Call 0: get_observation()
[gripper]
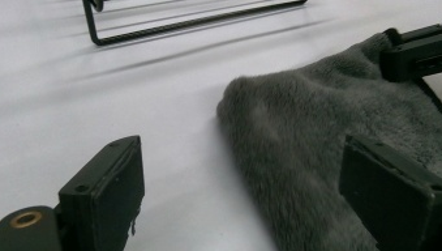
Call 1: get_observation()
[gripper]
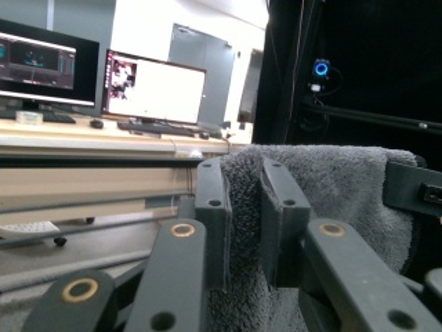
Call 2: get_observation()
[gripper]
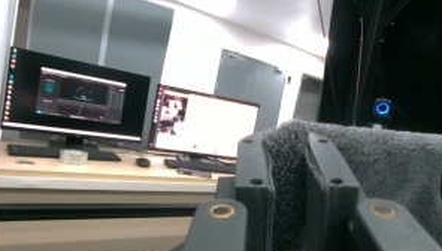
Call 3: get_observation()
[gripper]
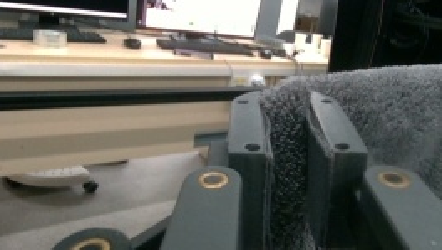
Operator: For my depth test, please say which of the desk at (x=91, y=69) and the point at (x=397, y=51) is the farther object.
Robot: The point at (x=397, y=51) sits farther back.
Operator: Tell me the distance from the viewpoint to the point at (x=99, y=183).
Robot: Roughly 73.2 in.
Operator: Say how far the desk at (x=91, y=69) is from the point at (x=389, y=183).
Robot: About 48.5 in.
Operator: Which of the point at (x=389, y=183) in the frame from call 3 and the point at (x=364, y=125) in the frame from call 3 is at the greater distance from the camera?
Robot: That's the point at (x=364, y=125) in the frame from call 3.
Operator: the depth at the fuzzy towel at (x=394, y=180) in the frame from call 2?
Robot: Looks like 5.9 in.
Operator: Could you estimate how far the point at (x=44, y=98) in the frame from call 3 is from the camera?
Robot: 35.2 in from the camera.
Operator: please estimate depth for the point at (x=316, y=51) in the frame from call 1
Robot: About 59.5 in from the camera.
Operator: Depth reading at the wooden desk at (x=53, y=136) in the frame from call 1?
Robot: Somewhere near 46.9 in.
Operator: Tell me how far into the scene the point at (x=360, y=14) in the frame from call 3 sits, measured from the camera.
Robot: The depth is 53.2 in.
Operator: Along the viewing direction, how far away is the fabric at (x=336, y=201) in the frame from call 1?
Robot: Depth: 6.1 in.
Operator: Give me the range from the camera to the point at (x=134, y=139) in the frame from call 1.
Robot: Estimated at 56.5 in.
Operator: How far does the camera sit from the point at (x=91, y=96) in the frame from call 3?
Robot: Roughly 37.3 in from the viewpoint.
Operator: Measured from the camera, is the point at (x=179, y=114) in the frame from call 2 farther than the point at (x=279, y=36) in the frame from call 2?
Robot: No.
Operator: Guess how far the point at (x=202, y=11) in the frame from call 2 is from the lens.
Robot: Depth: 178.0 in.
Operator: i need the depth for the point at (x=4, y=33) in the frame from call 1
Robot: I'd say 52.1 in.
